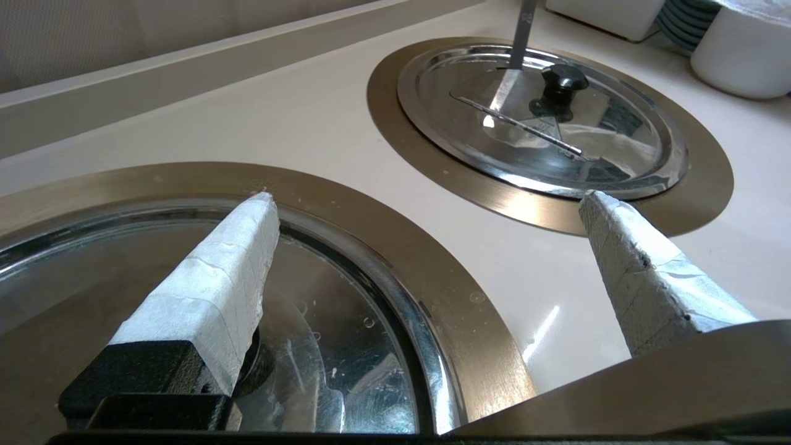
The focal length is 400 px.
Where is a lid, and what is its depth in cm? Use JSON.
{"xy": [547, 124], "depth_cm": 33.6}
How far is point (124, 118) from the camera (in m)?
0.266
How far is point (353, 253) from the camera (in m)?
0.208
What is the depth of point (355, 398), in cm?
16.0
